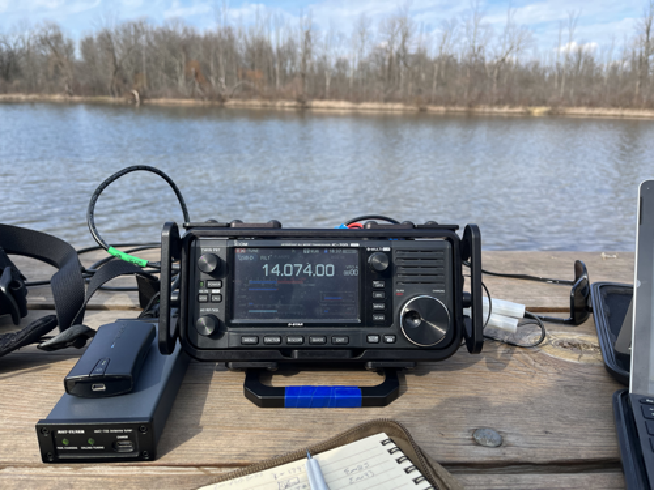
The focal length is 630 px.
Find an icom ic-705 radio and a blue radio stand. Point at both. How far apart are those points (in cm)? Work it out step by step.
Icom ic-705 radio: at (319, 292), depth ≈ 46.9 cm
Blue radio stand: at (319, 391), depth ≈ 45.5 cm
Offset in the image plane ≈ 7.1 cm
Depth offset = 46.9 - 45.5 = 1.4 cm
Total distance = √(offset in the image plane² + depth offset²) = √(7.1² + 1.4²) = 7.2 cm
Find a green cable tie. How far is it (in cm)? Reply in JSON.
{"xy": [127, 258], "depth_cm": 60.6}
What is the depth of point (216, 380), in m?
0.479
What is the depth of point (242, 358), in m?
0.463
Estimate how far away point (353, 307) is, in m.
0.468
